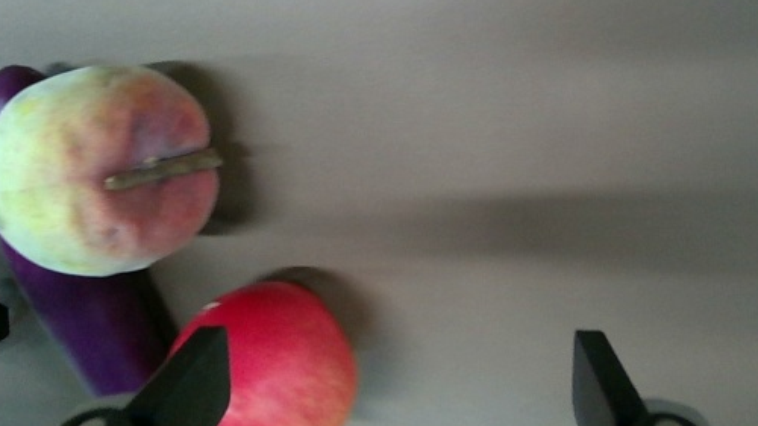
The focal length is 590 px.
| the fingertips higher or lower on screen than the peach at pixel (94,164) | lower |
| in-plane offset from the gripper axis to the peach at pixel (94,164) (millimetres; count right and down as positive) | (-107, -44) |
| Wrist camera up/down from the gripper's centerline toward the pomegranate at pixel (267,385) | down |
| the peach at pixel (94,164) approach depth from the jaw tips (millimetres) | 40 |
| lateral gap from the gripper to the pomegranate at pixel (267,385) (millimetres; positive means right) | -55 |
